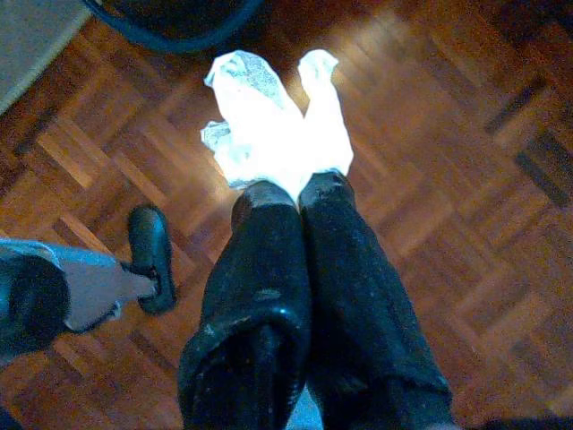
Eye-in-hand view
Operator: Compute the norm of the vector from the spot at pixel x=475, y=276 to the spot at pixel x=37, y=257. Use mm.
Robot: 635 mm
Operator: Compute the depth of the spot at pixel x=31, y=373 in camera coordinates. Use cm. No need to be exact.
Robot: 69 cm
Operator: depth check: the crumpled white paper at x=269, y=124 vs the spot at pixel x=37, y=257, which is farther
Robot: the spot at pixel x=37, y=257
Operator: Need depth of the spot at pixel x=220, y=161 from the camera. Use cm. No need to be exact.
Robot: 9 cm
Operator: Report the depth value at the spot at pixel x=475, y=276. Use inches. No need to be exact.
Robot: 25 in
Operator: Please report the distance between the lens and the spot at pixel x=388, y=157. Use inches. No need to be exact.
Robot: 24 in
